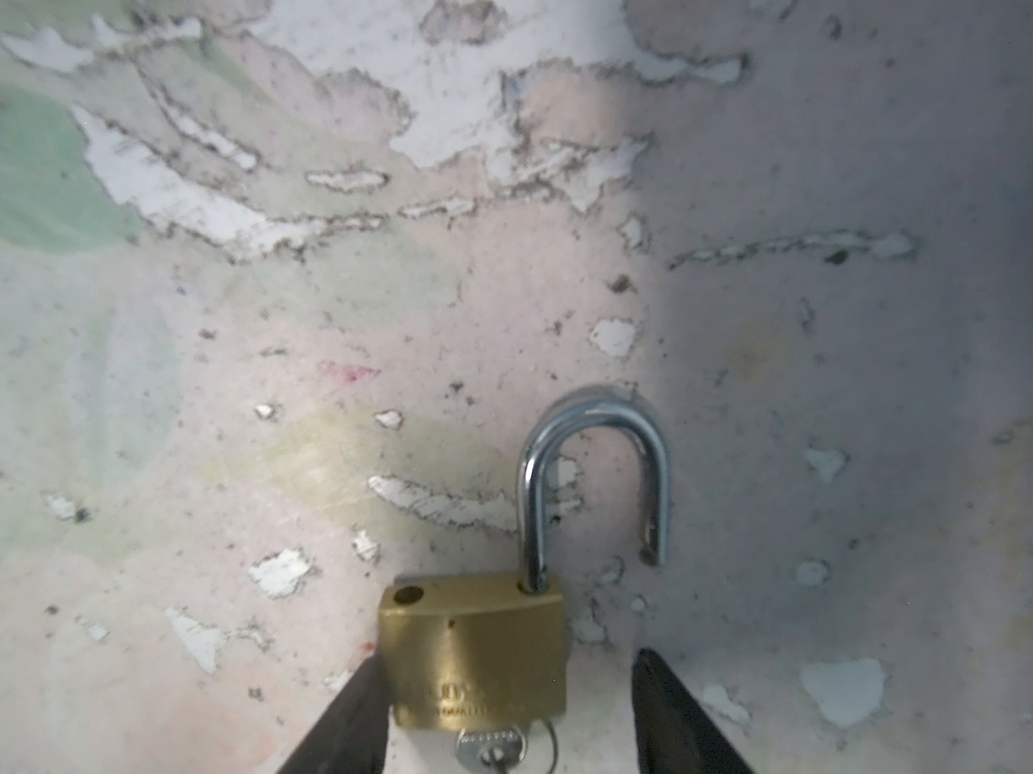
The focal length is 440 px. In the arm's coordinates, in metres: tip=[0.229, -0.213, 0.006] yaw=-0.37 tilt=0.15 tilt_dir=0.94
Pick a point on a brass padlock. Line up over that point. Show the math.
Brass padlock: at (472, 635)
Spot straight below the gripper: (502, 672)
Error right in the image ≈ -0.006 m
Error up in the image ≈ 0.016 m
Image right, in the arm's axes = (cos(yaw), sin(yaw)) = (cos(-0.37), sin(-0.37)) = (0.932, -0.362)
Image up, in the arm's axes = (-sin(yaw), cos(yaw)) = (0.362, 0.932)
Move = error right × image right + error up × image up = -0.006 × (0.932, -0.362) + 0.016 × (0.362, 0.932) = (0.000, 0.017) m
New position = tip + move = (0.229, -0.213) + (0.000, 0.017) = (0.229, -0.196) m
Length of the move = √(0.000² + 0.017²) = 0.017 m
Lined up to begin with (within 0.02 m)? 0.017 < 0.02, so yes
